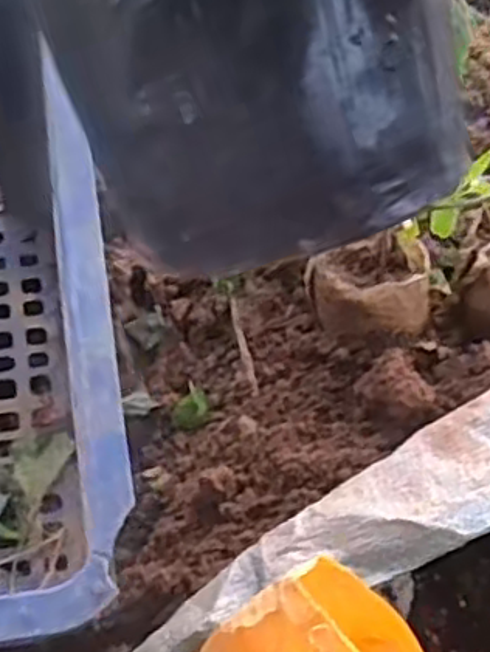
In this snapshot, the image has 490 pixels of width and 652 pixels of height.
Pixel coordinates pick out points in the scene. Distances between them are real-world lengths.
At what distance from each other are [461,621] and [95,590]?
308 mm

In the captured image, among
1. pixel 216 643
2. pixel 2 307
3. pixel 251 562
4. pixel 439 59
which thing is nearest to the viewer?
pixel 439 59

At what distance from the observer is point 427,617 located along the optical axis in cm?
58.2

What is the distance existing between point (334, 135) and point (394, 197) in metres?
0.026

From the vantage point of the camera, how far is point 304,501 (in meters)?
0.612

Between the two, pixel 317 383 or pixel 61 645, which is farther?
pixel 317 383

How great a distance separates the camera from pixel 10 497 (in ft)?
1.984

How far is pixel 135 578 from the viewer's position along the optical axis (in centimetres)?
62.2

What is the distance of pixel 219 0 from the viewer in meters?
0.218

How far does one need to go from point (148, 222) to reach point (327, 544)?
0.320 metres

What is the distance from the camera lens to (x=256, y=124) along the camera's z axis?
0.753 ft

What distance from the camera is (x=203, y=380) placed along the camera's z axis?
715mm

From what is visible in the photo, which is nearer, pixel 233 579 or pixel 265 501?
pixel 233 579

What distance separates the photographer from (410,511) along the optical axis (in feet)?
1.759

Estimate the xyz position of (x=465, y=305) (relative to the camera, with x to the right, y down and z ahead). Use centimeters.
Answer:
(17.0, -1.6, 70.3)

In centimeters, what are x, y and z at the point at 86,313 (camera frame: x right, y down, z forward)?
(-7.1, -0.6, 40.7)

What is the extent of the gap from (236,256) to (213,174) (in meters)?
0.023

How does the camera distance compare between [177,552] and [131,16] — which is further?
[177,552]

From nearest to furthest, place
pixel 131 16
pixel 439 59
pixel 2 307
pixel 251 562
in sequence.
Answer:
pixel 131 16 < pixel 439 59 < pixel 251 562 < pixel 2 307

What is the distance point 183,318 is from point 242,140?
49.1 centimetres

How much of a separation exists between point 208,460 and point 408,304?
185 mm

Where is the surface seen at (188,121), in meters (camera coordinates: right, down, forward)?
(-0.014, -0.052, 0.232)

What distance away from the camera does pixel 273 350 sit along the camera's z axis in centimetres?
70.3
